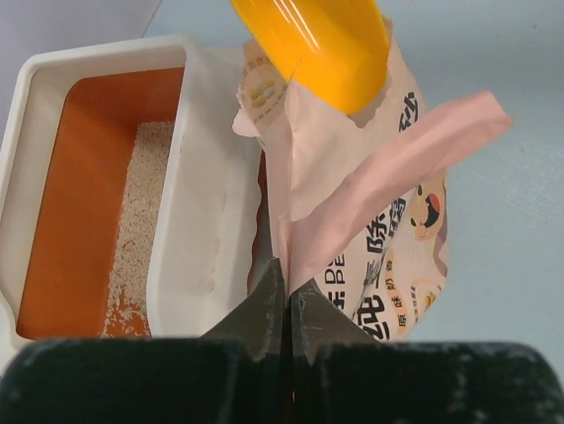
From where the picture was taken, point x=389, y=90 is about 20.2 centimetres away.
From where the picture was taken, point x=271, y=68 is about 20.2 centimetres away.
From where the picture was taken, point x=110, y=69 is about 40.6 centimetres away.
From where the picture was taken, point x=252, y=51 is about 21.2 centimetres away.
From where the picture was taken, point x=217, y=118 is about 33.4 centimetres away.
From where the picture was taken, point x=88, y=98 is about 47.3 centimetres away.
